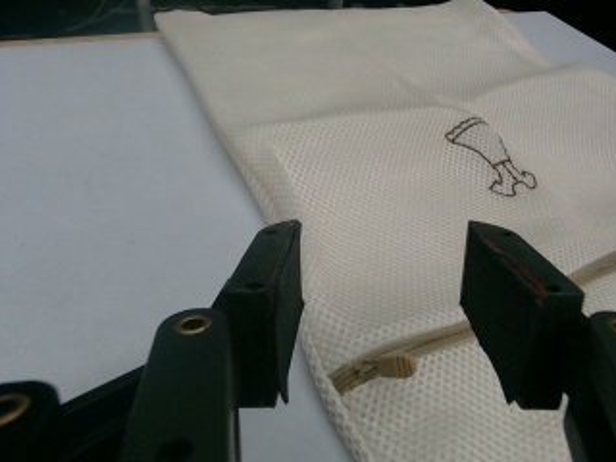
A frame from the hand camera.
Input: Please report the distance between the lens and point (x=391, y=262).
Output: 0.241 meters
Input: What is the depth value of point (x=333, y=335)?
Output: 0.196 meters
Input: State how much farther from the camera point (x=362, y=74) is than point (x=251, y=108).
Output: 0.055 meters
Input: Work out how far point (x=362, y=74) is from point (x=233, y=139).
Output: 0.156 meters
Input: What distance is point (x=233, y=139) from the camera at?
Output: 0.280 meters
Input: Does point (x=47, y=87) sit beyond the 0.2 meters mark from the camera? (yes/no)
Output: yes
Input: How distant is point (x=87, y=154) from point (x=391, y=262)?
Output: 0.203 meters
Input: Can you tell how far point (x=87, y=154) is from the camera?
Output: 0.275 meters
